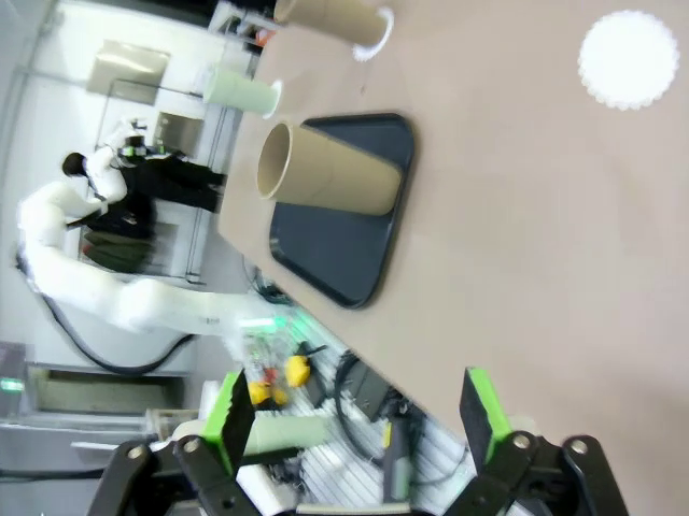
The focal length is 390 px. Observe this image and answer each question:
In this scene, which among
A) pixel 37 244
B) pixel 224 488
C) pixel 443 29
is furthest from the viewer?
pixel 37 244

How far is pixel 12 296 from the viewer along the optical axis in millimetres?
3138

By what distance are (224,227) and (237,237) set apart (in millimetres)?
122

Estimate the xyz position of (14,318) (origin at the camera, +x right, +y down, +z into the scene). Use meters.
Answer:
(-3.708, 0.557, 3.190)

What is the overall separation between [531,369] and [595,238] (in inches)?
4.91

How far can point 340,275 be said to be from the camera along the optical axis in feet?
1.795

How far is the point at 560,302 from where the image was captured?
0.292 m

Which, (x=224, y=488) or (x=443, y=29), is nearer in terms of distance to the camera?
(x=224, y=488)

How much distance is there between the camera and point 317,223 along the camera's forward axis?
0.619 m

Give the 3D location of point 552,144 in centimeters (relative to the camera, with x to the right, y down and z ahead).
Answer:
(18.5, -11.2, 30.5)

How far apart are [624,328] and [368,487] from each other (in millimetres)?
579

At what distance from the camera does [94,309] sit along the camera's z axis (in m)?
0.772

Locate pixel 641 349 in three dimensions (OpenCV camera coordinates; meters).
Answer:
(0.221, 0.061, 0.230)

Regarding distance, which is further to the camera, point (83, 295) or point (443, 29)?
point (83, 295)

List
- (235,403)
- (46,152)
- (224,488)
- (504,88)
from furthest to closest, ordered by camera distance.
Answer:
(46,152), (504,88), (235,403), (224,488)

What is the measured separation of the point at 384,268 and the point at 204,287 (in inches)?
157.02

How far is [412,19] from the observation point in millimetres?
472

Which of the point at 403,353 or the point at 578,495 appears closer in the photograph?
the point at 578,495

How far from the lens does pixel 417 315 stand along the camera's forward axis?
42.5cm

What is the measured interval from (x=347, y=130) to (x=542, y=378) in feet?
1.450

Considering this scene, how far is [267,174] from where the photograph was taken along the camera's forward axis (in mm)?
430

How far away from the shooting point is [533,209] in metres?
0.320

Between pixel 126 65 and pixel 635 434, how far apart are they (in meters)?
4.447
